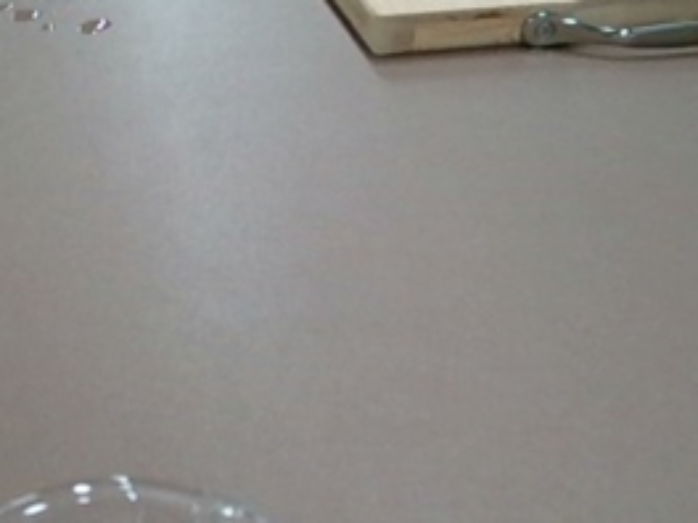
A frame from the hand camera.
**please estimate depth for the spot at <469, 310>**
26.8 cm

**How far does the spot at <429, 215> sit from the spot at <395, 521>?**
12.3 cm

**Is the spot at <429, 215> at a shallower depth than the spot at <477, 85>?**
yes

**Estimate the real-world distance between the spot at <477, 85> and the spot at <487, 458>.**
19.6 cm

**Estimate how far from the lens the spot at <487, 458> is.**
22.2 cm

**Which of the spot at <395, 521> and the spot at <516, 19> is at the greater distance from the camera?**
the spot at <516, 19>

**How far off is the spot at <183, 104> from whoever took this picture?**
36.6 cm

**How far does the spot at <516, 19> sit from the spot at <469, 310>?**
18.4 cm

